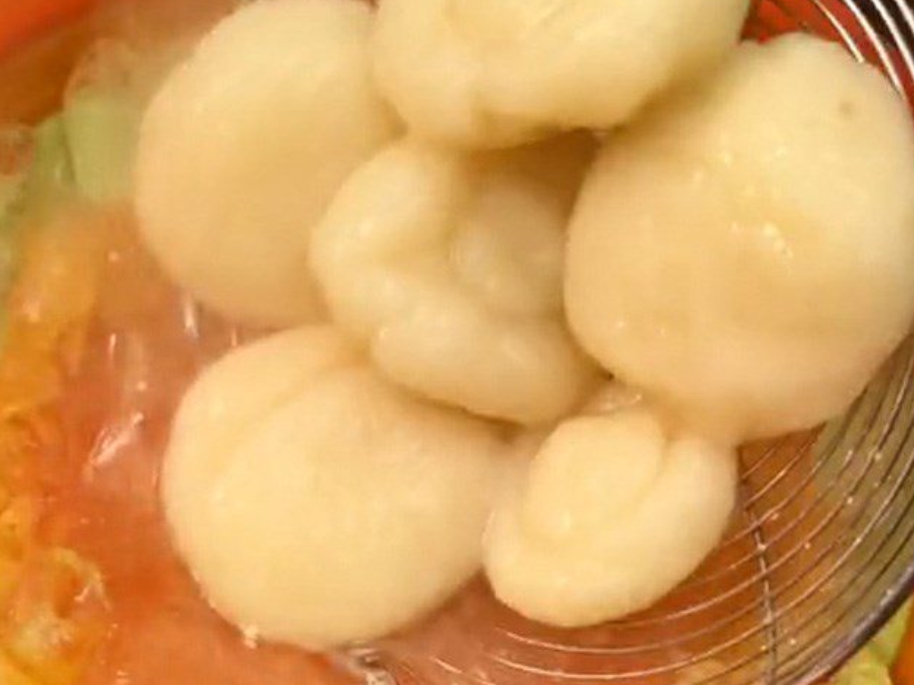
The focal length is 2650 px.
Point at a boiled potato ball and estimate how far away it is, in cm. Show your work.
Position in the image: (753, 241)
Endpoints: (662, 402), (856, 62)
Size in the image = sqrt((856 - 662)^2 + (402 - 62)^2) = 391 px
Actual size: about 6.2 cm
Distance from the camera = focal length * actual size / size in the image = 2650 * 6.2 / 391 = 42.0 cm
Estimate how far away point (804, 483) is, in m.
0.482
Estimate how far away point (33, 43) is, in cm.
52.1
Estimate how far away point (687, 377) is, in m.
0.430
